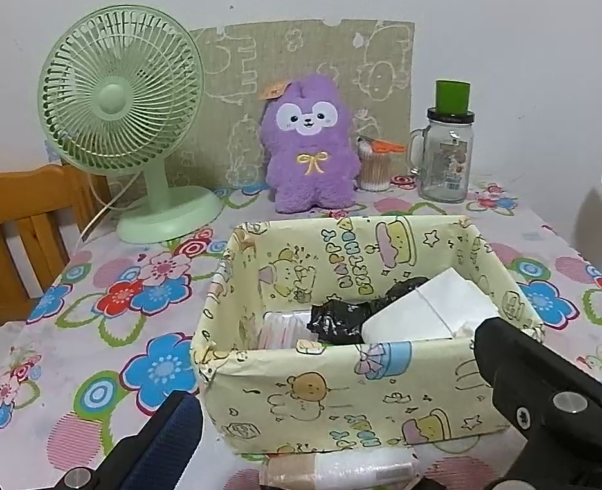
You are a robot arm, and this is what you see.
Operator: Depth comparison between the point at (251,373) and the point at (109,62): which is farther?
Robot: The point at (109,62) is farther.
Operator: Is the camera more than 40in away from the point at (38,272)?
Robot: No.
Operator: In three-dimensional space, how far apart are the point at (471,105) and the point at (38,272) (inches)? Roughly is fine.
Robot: Roughly 36in in a straight line.
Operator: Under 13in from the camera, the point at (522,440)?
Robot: Yes.
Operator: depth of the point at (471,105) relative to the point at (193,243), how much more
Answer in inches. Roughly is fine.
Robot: The point at (471,105) is farther by 5in.
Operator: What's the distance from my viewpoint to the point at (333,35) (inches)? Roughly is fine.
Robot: It's about 23in away.
